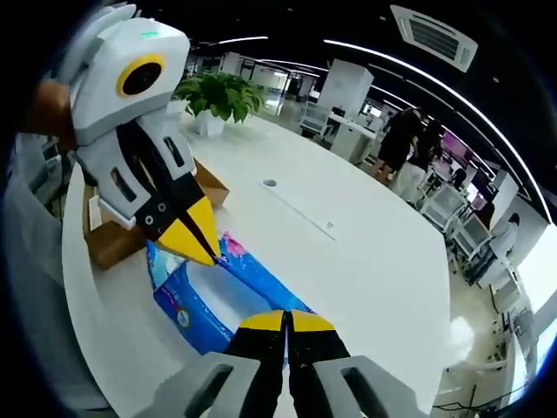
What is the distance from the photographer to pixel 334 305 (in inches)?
11.97

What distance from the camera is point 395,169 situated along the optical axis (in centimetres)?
222.5

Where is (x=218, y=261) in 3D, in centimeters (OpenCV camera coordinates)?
(-5.2, 2.9, 13.3)

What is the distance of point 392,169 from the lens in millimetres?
2240

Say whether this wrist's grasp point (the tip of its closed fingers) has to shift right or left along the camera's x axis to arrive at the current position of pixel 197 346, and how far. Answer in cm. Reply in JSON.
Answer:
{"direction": "left", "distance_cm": 8.0}

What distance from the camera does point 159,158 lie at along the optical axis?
99mm

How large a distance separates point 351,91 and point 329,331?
19.055ft

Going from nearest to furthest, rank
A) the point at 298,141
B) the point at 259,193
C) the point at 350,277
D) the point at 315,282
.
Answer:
the point at 315,282, the point at 350,277, the point at 259,193, the point at 298,141

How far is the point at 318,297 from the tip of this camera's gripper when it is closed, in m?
0.202

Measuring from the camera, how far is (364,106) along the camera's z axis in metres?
4.849

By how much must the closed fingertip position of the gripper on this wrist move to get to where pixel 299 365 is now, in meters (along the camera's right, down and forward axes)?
(-0.006, -0.003, -0.074)

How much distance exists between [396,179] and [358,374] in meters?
2.712

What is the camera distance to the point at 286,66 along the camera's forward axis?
447.5 cm

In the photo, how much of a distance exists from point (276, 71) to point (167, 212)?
6.876 m

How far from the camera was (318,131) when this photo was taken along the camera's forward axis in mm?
2923

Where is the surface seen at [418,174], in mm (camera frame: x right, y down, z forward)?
(1761, -660, 1939)

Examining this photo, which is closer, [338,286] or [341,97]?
[338,286]

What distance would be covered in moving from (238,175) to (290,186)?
0.530ft

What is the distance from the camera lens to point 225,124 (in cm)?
87.0

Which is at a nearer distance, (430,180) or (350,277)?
(350,277)

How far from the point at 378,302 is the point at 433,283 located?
0.943ft

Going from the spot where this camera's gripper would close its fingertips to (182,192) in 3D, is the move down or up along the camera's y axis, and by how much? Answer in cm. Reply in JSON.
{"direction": "up", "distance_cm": 7.7}

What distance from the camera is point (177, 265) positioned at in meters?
0.241

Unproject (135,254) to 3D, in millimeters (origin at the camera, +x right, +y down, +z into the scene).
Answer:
(-276, 56, 249)

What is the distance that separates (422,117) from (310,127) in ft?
6.379

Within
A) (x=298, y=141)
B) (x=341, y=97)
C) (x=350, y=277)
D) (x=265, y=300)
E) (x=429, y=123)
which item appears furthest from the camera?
(x=341, y=97)

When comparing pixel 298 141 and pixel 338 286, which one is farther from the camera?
pixel 298 141
